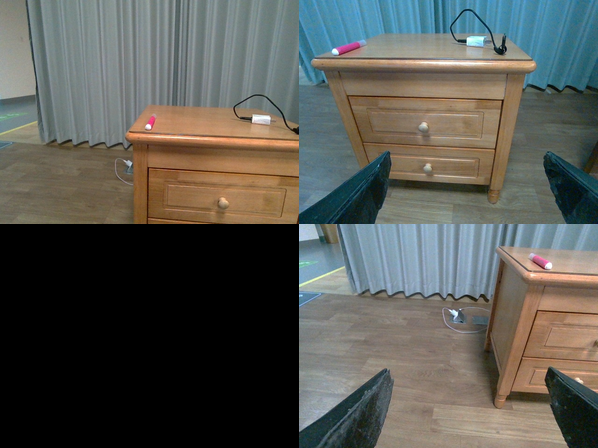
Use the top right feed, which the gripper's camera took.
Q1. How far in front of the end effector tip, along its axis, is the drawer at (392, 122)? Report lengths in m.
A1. About 0.328 m

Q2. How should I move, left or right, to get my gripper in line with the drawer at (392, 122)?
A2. Left

